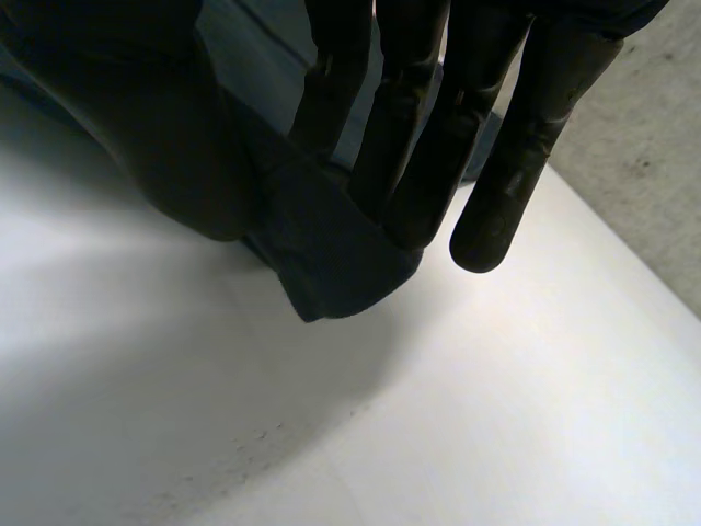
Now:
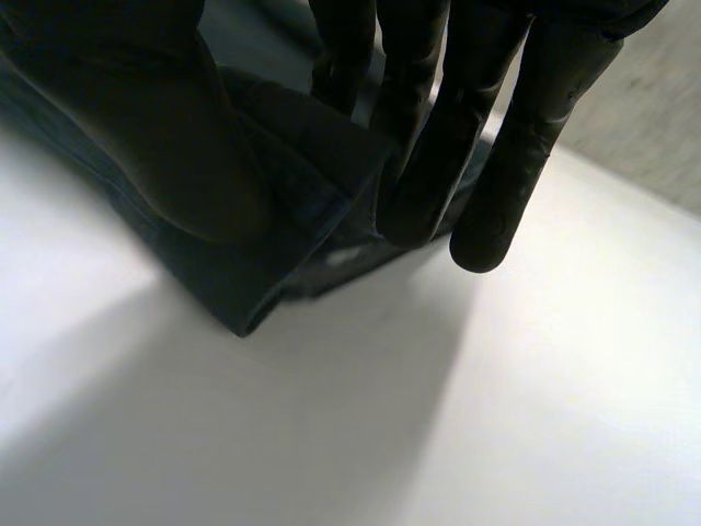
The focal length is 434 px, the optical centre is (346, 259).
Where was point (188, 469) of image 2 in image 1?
out of view
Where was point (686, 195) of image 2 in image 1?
out of view
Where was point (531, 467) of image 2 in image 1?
out of view
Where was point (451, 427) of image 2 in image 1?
out of view
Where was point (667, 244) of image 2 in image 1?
out of view
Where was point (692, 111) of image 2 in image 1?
out of view
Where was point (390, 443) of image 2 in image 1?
out of view
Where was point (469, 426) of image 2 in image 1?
out of view
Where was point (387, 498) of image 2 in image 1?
out of view
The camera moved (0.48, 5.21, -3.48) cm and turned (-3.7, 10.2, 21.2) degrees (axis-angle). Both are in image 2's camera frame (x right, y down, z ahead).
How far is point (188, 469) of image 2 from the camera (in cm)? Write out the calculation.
Match in image 1: out of view, so can't triangulate
Depth by eye ≈ 23.9 cm
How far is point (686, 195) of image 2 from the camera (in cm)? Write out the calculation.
Match in image 1: out of view, so can't triangulate
Depth by eye ≈ 56.8 cm
